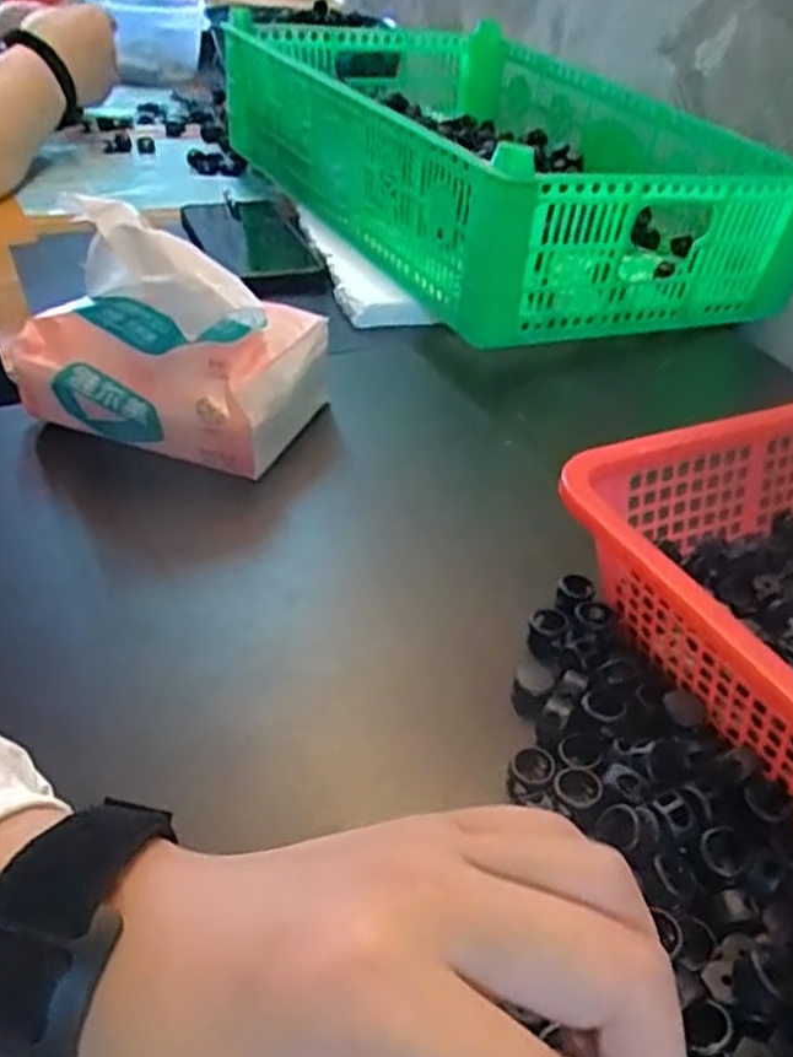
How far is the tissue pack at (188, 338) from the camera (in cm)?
41.9
